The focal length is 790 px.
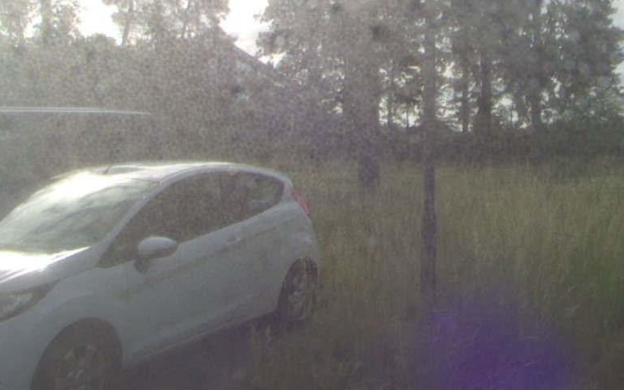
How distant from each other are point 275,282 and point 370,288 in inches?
51.6

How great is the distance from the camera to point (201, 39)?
61.1m

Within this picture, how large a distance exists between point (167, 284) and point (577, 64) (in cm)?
4546

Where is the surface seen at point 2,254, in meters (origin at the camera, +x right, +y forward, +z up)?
(-1.93, 5.06, -0.35)

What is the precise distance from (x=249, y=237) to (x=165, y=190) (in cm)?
86

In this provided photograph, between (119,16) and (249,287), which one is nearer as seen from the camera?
(249,287)

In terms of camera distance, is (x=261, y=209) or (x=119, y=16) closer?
(x=261, y=209)

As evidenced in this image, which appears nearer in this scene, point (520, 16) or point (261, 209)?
point (261, 209)

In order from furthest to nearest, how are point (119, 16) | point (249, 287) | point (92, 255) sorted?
point (119, 16) → point (249, 287) → point (92, 255)

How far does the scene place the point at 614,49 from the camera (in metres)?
45.3

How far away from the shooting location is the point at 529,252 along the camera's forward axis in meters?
5.21

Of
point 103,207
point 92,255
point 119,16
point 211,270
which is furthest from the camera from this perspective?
point 119,16

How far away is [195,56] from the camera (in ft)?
211

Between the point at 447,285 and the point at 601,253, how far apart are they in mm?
2058

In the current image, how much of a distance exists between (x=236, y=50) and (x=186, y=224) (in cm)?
5778

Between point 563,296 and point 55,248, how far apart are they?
3312 millimetres

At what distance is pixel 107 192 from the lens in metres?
6.84

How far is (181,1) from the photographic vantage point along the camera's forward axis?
66.5 meters

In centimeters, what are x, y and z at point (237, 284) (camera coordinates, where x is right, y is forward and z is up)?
(-56, 609, -65)

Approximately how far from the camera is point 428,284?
17.7 feet

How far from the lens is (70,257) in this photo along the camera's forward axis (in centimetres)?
493

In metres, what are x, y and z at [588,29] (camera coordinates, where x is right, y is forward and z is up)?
(16.13, 45.35, 9.32)

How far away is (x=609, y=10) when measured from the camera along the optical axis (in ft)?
152
